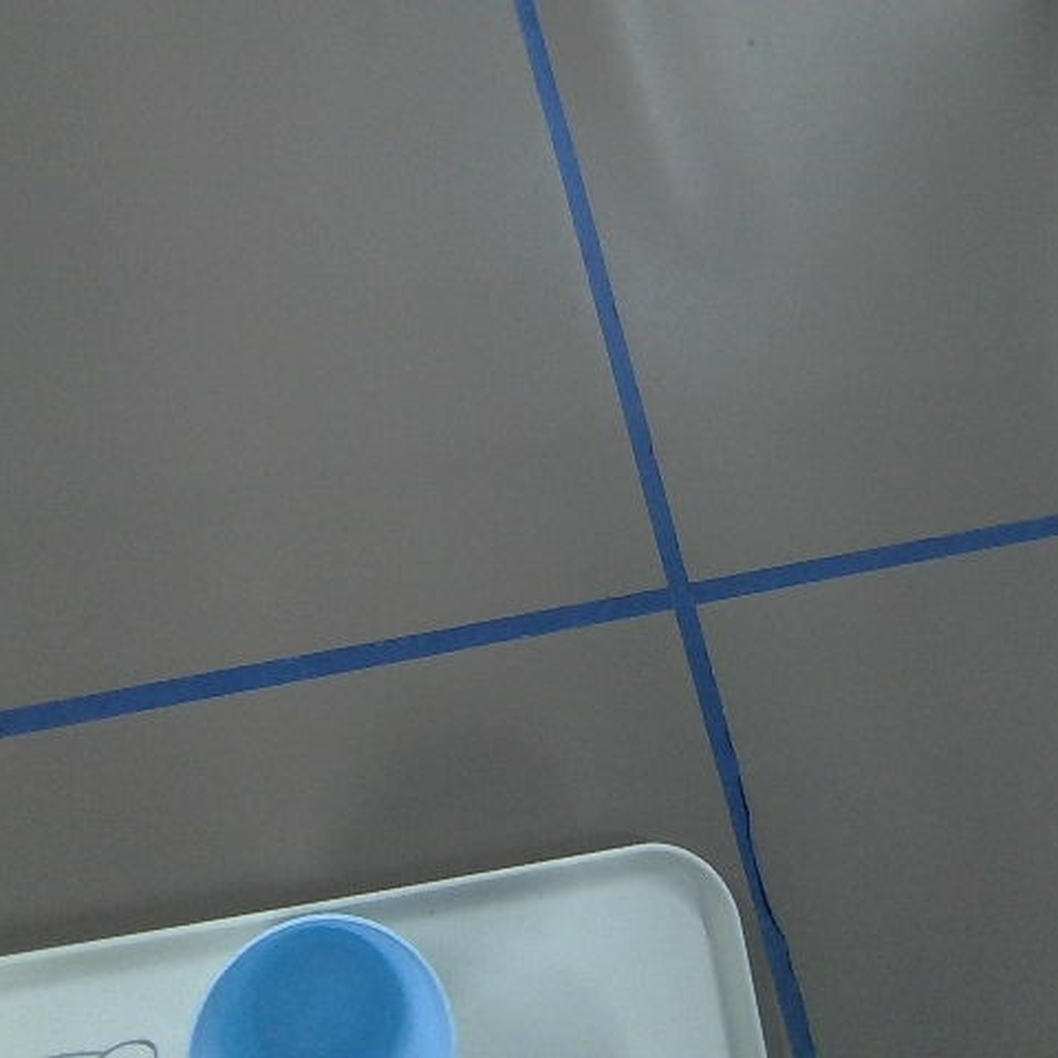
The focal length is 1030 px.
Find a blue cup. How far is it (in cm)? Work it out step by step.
Position in the image: (292, 1012)
Endpoints: (212, 986), (441, 986)
Size in pixels = 441 − 212 = 229 px
Real size ≈ 7.3 cm
Distance = focal length × real size / size in pixels = 1030 × 7.3 / 229 = 32.8 cm
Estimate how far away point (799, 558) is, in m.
0.463
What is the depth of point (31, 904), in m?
0.363
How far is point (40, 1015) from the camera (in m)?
0.352
